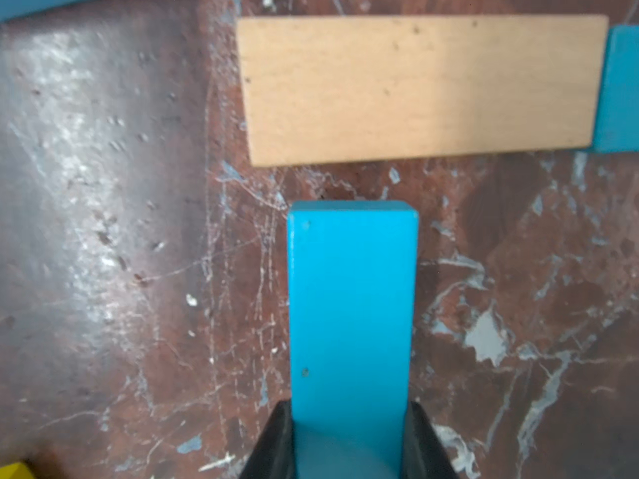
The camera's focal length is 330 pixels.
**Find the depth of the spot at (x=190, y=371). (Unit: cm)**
around 11.1 centimeters

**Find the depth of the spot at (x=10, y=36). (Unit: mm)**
around 81 millimeters

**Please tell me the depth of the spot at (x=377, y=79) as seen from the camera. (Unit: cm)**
around 7.5 centimeters

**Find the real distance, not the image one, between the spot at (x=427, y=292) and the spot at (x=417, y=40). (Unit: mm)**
around 70 millimeters

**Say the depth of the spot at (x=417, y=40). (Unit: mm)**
around 73 millimeters

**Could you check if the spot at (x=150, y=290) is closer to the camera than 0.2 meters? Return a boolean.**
true

